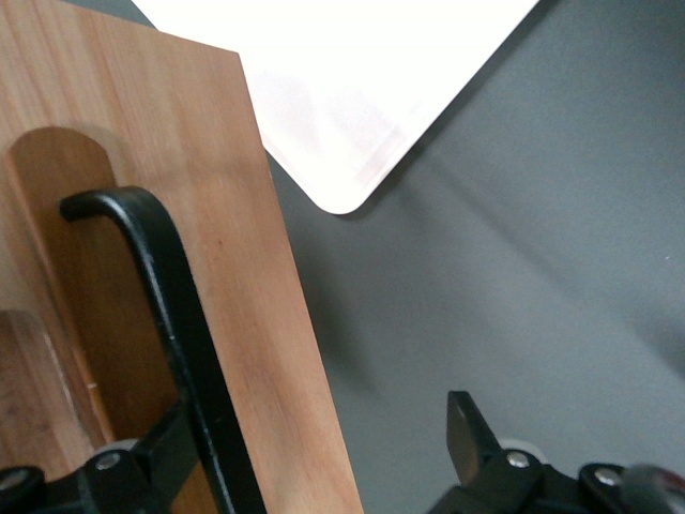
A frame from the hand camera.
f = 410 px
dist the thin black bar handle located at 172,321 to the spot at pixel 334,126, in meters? 0.283 meters.
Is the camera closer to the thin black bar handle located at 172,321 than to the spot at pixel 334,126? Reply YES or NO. YES.
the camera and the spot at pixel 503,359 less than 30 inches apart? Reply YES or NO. YES.
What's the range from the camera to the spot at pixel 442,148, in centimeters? 32.2 centimeters.
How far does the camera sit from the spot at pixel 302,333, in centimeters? 21.0 centimeters.
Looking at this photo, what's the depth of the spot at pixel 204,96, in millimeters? 174 millimeters.
